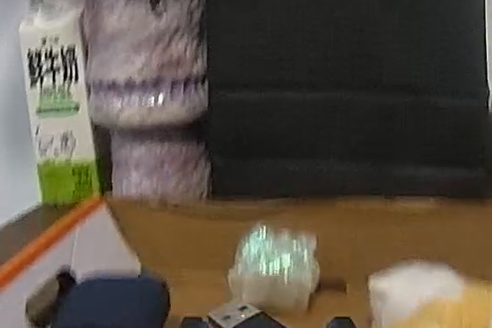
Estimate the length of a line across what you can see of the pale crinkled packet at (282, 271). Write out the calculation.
True size ~ 6.1 cm
Edge pixels: (233, 261), (319, 279)
Size in the image = sqrt((319 - 233)**2 + (279 - 261)**2) = 88 px
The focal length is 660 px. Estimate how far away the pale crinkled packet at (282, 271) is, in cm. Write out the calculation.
Depth = focal length * true size / size in the image = 660 * 6.1 / 88 = 45.7 cm
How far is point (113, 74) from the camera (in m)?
0.618
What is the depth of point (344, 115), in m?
0.575
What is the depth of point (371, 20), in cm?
54.3
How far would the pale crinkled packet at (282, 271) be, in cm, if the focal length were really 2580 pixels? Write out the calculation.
Depth = focal length * true size / size in the image = 2580 * 6.1 / 88 = 178.8 cm
